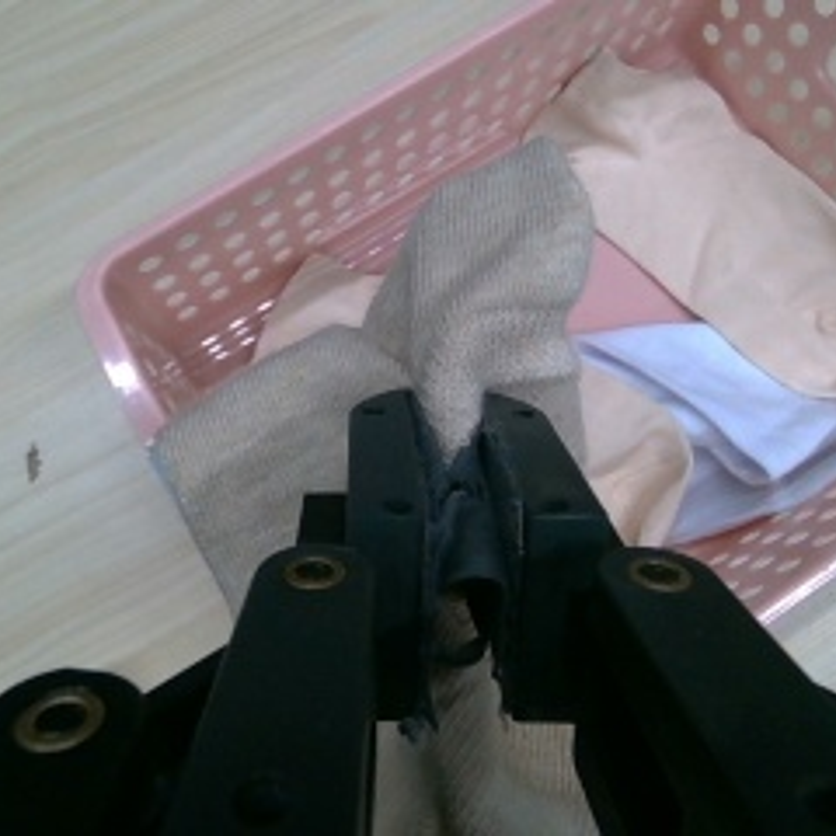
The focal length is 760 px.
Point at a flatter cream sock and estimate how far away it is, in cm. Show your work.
Position in the image: (722, 217)
Edges: (675, 295), (793, 167)
Size in pixels = sqrt((793 - 675)^2 + (295 - 167)^2) = 174 px
Physical size ≈ 7.8 cm
Distance from the camera = focal length * physical size / size in pixels = 760 * 7.8 / 174 = 34.1 cm
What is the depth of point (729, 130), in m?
0.33
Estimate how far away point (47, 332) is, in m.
0.33
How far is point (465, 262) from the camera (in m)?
0.14
